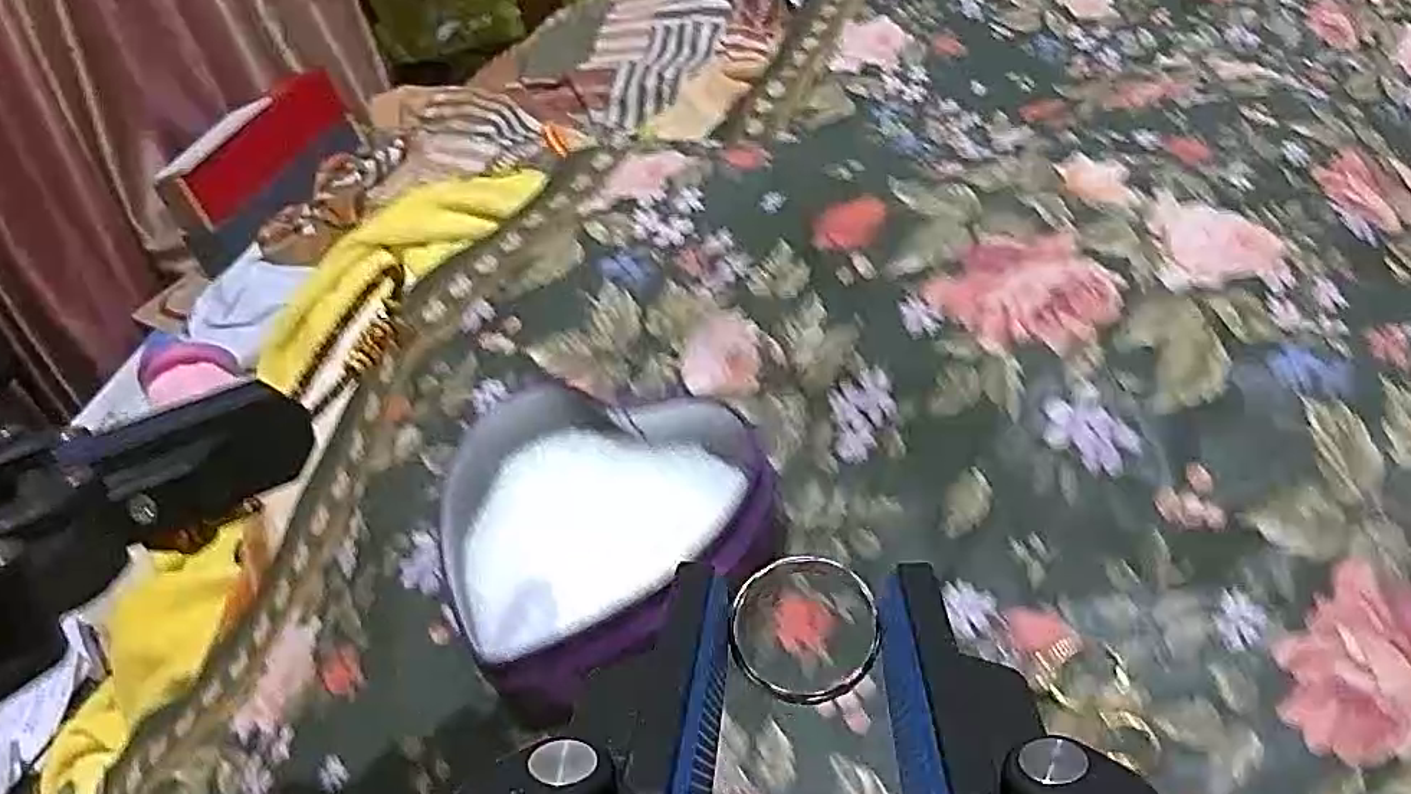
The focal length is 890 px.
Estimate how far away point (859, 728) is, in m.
0.210
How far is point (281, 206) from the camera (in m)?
1.050
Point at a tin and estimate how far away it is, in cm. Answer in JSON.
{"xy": [603, 532], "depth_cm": 24.1}
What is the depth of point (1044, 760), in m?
0.078
